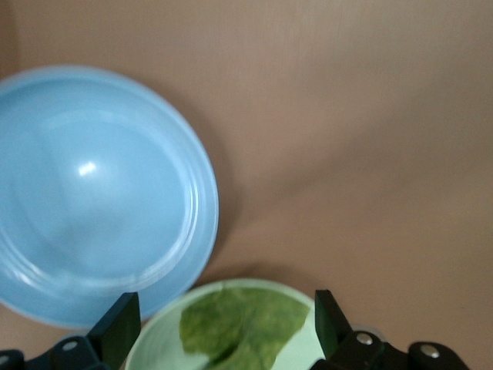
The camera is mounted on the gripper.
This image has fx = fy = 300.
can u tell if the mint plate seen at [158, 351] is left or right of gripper Left.
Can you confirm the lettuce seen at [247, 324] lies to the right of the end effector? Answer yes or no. Yes.
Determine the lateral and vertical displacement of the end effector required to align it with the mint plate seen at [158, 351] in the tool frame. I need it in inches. 2.7 in to the left; 3.9 in down.
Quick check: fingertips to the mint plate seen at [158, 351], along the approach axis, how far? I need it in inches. 3.6 in.
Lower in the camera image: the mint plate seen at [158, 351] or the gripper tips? The mint plate seen at [158, 351].
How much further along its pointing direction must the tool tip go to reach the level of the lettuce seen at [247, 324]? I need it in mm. 94 mm.
